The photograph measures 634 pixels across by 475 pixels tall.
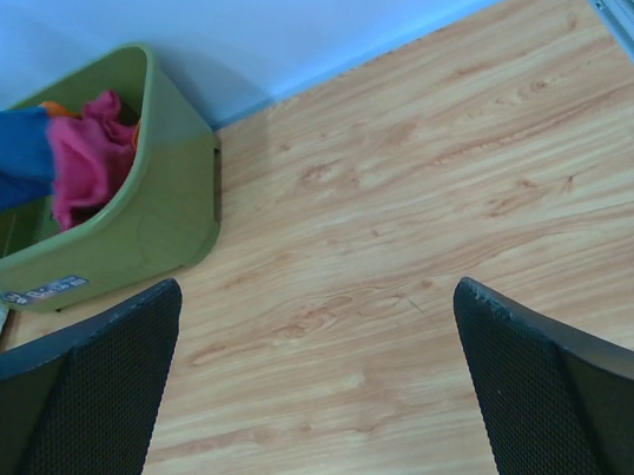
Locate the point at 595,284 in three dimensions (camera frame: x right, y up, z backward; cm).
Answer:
(23.9, -4.0, -38.6)

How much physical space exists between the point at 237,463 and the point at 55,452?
0.423m

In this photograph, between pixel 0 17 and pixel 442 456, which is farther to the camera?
pixel 0 17

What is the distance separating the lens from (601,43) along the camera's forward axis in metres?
0.477

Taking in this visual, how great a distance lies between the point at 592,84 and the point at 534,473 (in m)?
0.484

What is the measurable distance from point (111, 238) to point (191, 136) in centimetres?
17.2

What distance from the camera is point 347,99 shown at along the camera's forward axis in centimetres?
60.6

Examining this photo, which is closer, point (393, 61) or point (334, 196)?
point (334, 196)

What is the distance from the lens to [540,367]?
0.094 metres

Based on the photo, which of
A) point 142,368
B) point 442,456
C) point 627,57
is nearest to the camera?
point 142,368

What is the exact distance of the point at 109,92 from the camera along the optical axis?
24.25 inches

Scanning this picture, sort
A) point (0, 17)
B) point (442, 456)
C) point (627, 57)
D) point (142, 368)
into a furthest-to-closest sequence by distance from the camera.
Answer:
point (0, 17)
point (627, 57)
point (442, 456)
point (142, 368)

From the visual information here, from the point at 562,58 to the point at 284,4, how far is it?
1.101 feet

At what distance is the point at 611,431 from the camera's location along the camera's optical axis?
0.232ft

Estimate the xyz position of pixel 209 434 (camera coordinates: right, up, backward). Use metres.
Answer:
(-0.114, -0.208, -0.485)

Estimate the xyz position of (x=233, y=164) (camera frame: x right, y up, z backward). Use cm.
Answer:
(-11.8, 10.4, -64.8)

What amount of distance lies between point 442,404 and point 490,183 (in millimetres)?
224

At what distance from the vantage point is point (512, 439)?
10.8cm

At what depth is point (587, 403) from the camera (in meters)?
0.077

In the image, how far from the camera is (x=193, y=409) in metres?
0.506

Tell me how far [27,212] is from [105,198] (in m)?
0.303

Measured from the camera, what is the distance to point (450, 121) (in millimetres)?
520

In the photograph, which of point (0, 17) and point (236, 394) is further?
point (0, 17)
